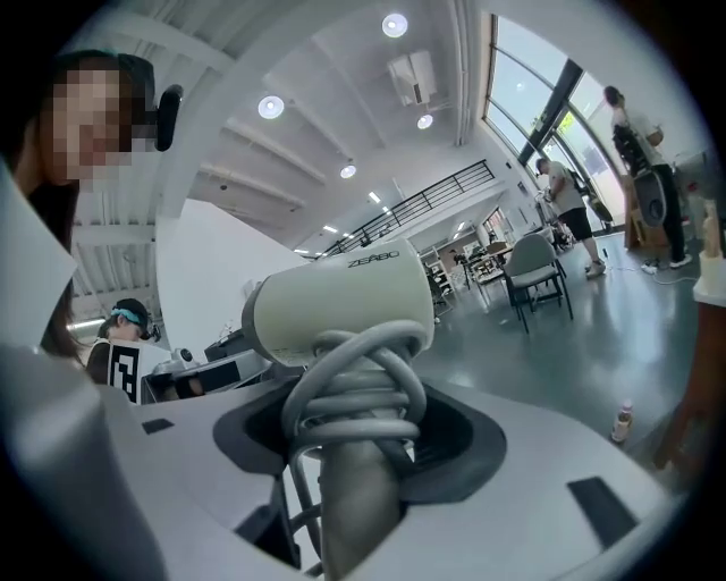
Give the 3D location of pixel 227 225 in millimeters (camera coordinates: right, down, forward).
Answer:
(-2248, -1148, 2330)

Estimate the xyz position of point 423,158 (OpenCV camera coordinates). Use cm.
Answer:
(213.3, -463.9, 477.9)

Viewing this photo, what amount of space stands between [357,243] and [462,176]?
4360 millimetres

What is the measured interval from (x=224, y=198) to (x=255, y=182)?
112.8cm

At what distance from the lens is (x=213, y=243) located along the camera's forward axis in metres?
2.01

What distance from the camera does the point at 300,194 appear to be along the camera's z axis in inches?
228.19

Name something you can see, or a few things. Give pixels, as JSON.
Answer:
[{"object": "hair dryer", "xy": [339, 301]}]

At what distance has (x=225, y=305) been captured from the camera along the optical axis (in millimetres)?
1896

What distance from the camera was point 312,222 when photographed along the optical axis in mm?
6872

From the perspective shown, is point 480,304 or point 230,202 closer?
point 480,304

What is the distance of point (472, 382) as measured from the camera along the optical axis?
987 mm

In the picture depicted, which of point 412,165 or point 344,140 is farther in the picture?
point 412,165

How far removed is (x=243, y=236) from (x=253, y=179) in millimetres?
3360

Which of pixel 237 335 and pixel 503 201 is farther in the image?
pixel 503 201

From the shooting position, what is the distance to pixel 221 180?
11.592 feet

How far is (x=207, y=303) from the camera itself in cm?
165.6

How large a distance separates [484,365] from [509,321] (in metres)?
0.77

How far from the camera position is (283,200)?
5.49 meters
